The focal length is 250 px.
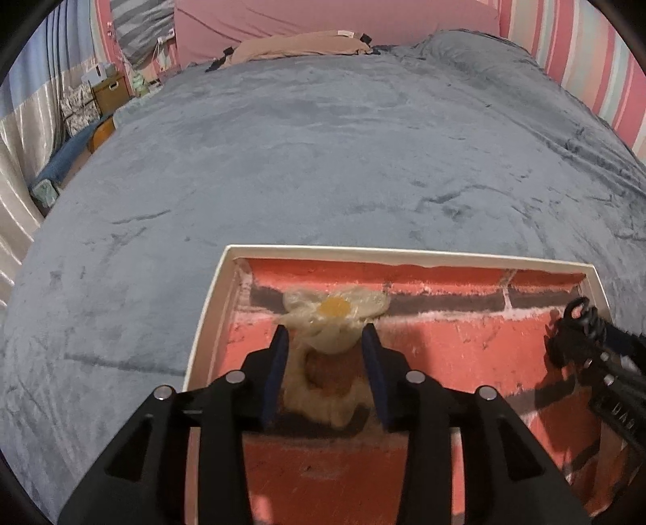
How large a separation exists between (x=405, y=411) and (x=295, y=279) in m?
0.116

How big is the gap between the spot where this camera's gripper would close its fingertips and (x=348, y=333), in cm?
1.6

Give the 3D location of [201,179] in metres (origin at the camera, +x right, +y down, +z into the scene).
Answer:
(-0.143, -0.099, 0.254)

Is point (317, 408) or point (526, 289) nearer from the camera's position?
point (317, 408)

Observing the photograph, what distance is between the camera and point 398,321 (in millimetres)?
154

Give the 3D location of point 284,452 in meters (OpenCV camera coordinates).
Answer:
(-0.022, 0.106, 0.110)

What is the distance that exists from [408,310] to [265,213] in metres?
0.146

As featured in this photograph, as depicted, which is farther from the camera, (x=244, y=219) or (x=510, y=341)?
(x=244, y=219)

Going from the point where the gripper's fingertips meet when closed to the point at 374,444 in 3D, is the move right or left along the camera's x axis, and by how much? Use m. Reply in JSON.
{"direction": "right", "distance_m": 0.028}

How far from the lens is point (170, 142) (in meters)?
0.332

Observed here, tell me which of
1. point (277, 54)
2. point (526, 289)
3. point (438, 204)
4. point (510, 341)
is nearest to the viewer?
point (510, 341)

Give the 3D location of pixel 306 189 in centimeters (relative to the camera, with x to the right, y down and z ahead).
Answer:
(-1.7, -7.3, 23.3)

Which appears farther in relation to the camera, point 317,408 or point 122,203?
point 122,203

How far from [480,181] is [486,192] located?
0.019 m

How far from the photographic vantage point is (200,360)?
122 millimetres

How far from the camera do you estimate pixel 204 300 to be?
167mm

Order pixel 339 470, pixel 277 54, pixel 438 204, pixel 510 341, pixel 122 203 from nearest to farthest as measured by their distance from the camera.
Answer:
pixel 339 470 → pixel 510 341 → pixel 438 204 → pixel 122 203 → pixel 277 54

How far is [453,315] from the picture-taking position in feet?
0.506

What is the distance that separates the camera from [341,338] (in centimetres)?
13.7

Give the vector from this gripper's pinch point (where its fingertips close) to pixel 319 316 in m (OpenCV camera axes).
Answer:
(-0.002, -0.005, 0.010)

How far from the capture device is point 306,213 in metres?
0.214

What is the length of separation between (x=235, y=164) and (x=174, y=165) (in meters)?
0.106

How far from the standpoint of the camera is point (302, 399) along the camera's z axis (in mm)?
128

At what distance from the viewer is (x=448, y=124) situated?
0.332m

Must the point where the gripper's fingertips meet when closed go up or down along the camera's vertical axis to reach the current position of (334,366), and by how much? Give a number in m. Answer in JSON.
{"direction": "down", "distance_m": 0.025}

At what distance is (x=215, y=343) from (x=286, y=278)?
6.4 cm

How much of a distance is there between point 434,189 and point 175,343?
268 mm
